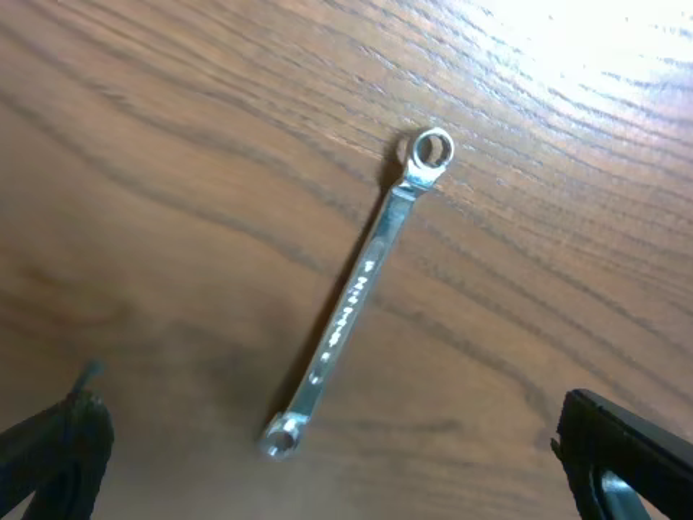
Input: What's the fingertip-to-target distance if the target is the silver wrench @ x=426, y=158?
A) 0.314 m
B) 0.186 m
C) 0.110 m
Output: C) 0.110 m
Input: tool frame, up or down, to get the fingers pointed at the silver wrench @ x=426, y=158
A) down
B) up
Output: B) up
